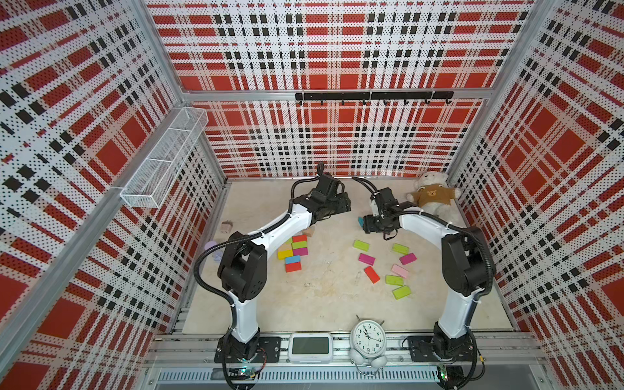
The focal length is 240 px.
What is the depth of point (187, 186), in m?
0.98
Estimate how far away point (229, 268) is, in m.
0.51
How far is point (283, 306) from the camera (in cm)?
84.1
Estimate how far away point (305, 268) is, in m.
0.92
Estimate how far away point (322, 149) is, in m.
1.16
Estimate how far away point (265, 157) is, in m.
1.19
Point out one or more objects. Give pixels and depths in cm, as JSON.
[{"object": "blue rectangular block", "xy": [289, 259], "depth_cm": 95.2}, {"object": "red block", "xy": [303, 238], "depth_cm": 100.8}, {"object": "lime green block", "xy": [395, 280], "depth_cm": 88.5}, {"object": "white wire mesh basket", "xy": [149, 188], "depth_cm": 69.6}, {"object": "lime green block lowest", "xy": [400, 292], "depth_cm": 86.6}, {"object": "pink rectangular block", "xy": [398, 270], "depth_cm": 91.5}]
